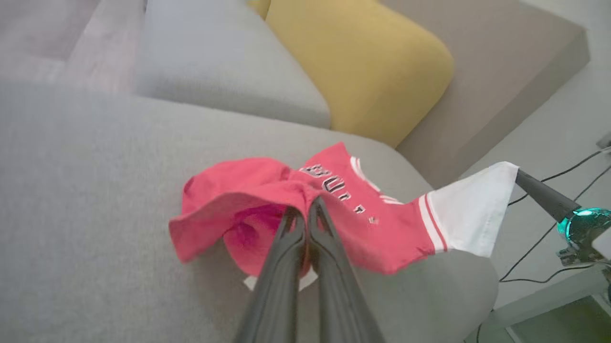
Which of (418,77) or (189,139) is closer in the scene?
(189,139)

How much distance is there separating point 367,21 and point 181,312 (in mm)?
957

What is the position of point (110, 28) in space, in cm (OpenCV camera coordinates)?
(-103.7, -81.9, 117.3)

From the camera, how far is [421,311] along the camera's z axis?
0.344 m

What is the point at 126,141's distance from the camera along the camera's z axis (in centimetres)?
28.7

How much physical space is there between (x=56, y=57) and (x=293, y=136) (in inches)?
43.07

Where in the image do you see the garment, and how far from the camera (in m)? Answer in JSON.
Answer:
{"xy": [382, 224], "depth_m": 0.335}

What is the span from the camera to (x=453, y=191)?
31.6 centimetres

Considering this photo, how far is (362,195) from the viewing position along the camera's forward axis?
0.384m

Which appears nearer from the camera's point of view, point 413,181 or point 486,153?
point 413,181

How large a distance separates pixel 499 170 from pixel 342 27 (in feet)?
2.749

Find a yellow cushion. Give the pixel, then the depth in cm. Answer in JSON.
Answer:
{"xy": [363, 66], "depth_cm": 79.2}

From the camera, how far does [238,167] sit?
0.969ft

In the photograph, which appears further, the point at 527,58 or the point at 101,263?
the point at 527,58

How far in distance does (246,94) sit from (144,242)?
0.517m

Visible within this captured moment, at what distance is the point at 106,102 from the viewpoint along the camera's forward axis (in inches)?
12.66

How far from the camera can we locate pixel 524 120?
869 mm

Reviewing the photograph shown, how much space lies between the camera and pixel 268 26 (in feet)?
4.129

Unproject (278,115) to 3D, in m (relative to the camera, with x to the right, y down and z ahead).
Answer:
(-0.085, -0.203, 0.710)
